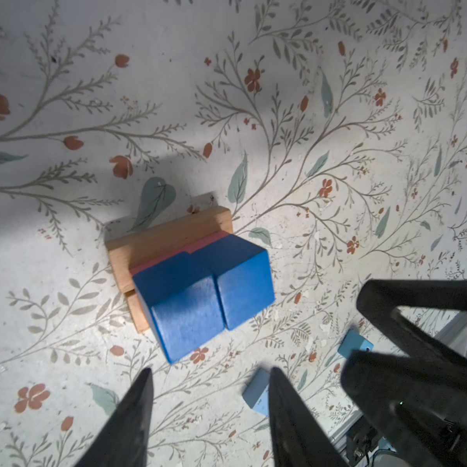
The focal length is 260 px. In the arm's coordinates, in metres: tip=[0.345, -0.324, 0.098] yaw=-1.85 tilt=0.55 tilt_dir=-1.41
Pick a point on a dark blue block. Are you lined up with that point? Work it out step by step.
Dark blue block: pixel (174, 286)
Spot straight below the gripper: (182, 348)
Error right in the image ~ -0.001 m
Error up in the image ~ 0.026 m
Image right, in the arm's axes = (cos(yaw), sin(yaw)) = (cos(-1.85), sin(-1.85)) = (-0.276, -0.961)
Image up, in the arm's axes = (-sin(yaw), cos(yaw)) = (0.961, -0.276)
Move = error right * image right + error up * image up = -0.001 * (-0.276, -0.961) + 0.026 * (0.961, -0.276) = (0.025, -0.006) m
Target = tip + move = (0.345, -0.324) + (0.025, -0.006) = (0.370, -0.330) m
Length of the move = sqrt(0.025**2 + (-0.006)**2) = 0.026 m
Lined up (within 0.02 m)? 0.026 >= 0.02, so no
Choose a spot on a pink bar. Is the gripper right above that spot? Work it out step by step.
Pink bar: pixel (213, 237)
Spot straight below the gripper: (182, 348)
Error right in the image ~ 0.036 m
Error up in the image ~ 0.033 m
Image right, in the arm's axes = (cos(yaw), sin(yaw)) = (cos(-1.85), sin(-1.85)) = (-0.276, -0.961)
Image up, in the arm's axes = (-sin(yaw), cos(yaw)) = (0.961, -0.276)
Move = error right * image right + error up * image up = 0.036 * (-0.276, -0.961) + 0.033 * (0.961, -0.276) = (0.022, -0.044) m
Target = tip + move = (0.345, -0.324) + (0.022, -0.044) = (0.367, -0.368) m
Length of the move = sqrt(0.022**2 + (-0.044)**2) = 0.049 m
Lined up (within 0.02 m)? 0.049 >= 0.02, so no
